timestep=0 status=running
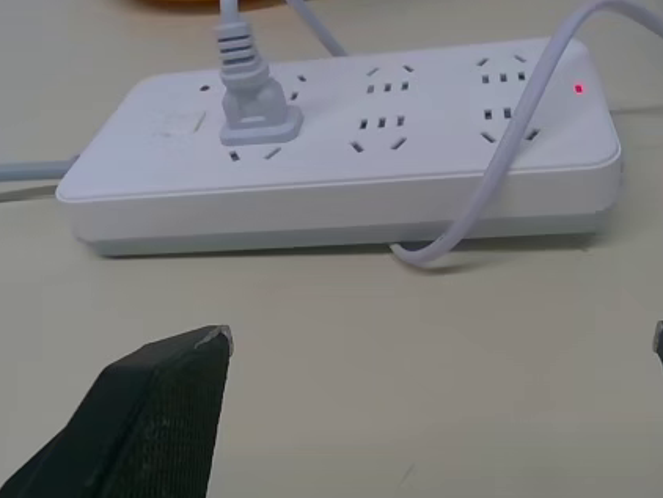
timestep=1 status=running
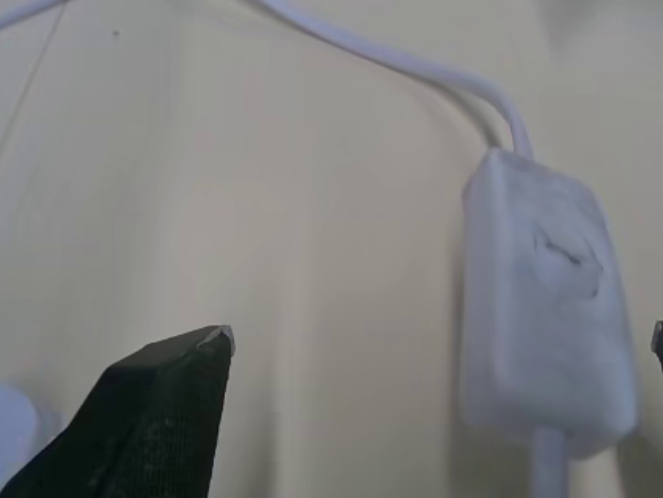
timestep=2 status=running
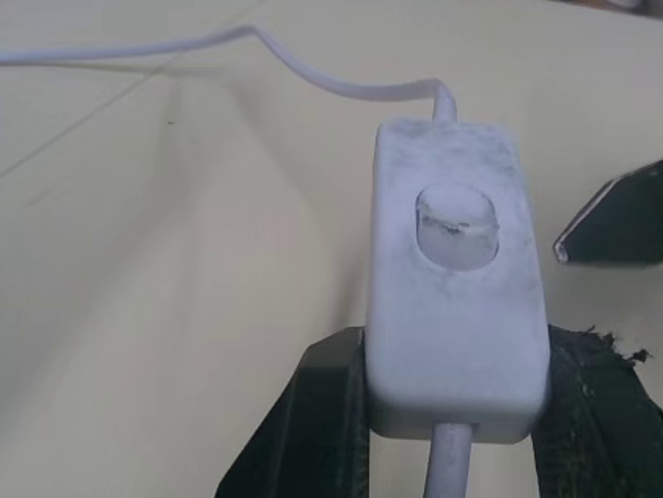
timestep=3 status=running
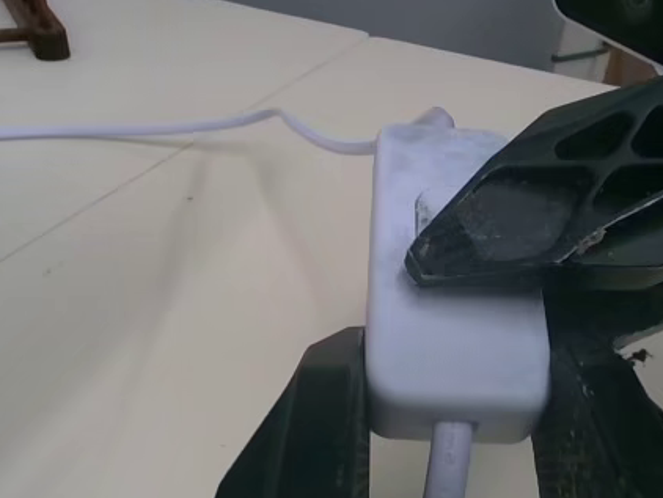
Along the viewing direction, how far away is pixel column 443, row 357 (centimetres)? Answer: 7.7 centimeters
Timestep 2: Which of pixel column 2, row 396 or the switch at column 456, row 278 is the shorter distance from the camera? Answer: The switch at column 456, row 278
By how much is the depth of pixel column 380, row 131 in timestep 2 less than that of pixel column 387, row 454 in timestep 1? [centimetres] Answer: 2.6 centimeters
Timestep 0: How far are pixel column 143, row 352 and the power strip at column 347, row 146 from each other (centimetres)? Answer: 14.2 centimeters
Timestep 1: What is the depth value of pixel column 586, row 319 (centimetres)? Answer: 9.9 centimeters
